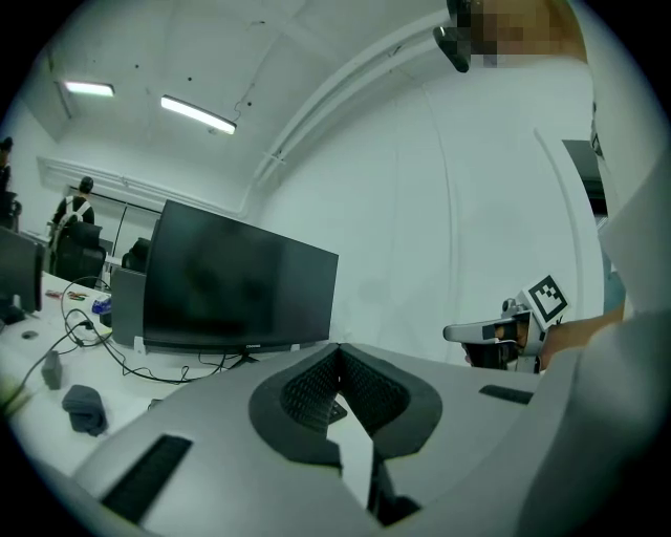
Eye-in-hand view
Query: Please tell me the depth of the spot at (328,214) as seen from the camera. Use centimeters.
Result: 126.6cm from the camera.
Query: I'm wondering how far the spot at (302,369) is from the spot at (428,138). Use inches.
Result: ~46.7in
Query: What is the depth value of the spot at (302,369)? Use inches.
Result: Its depth is about 2.8in.
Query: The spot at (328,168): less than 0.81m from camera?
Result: no
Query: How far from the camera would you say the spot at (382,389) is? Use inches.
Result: I'd say 2.6in.
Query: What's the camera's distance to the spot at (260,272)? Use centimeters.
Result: The spot at (260,272) sits about 43.5cm away.
